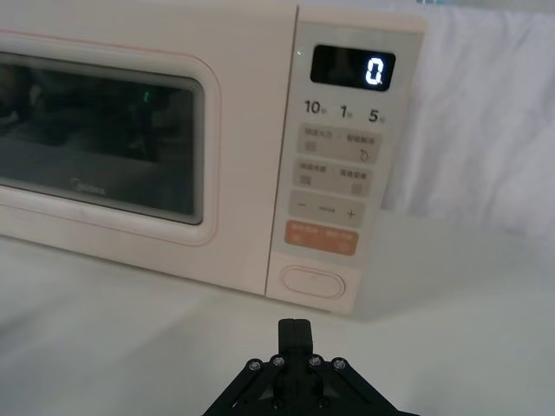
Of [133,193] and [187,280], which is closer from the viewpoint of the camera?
[133,193]

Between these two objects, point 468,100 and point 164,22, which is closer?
point 164,22

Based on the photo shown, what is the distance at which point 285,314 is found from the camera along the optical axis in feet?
1.051

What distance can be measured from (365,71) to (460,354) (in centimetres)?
25.5

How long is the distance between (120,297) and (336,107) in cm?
25.3

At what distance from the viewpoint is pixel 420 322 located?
33.0 centimetres

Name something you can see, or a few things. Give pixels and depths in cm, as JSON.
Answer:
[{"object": "button", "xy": [312, 281], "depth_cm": 29.9}]

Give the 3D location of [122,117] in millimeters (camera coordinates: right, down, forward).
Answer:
(-126, -76, 277)

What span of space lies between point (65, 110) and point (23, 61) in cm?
4.4

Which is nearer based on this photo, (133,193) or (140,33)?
(140,33)

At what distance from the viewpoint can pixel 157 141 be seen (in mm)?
281

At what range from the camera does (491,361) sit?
297 millimetres

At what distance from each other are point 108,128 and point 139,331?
172mm

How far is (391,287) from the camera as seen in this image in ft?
1.228

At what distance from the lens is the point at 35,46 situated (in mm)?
260

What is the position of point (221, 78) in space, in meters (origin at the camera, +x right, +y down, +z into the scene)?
(-0.040, -0.094, 0.244)

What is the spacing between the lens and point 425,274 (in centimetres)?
40.3

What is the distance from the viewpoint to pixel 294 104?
0.787 feet
